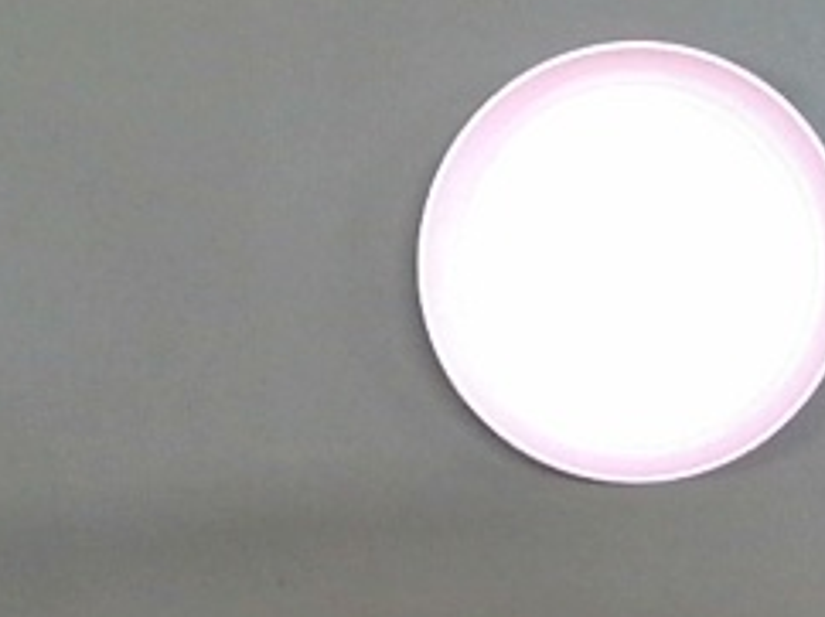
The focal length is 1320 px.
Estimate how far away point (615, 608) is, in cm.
62.9
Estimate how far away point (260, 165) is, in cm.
60.9
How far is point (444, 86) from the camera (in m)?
0.60
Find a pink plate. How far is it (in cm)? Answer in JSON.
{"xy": [639, 264], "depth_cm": 60.0}
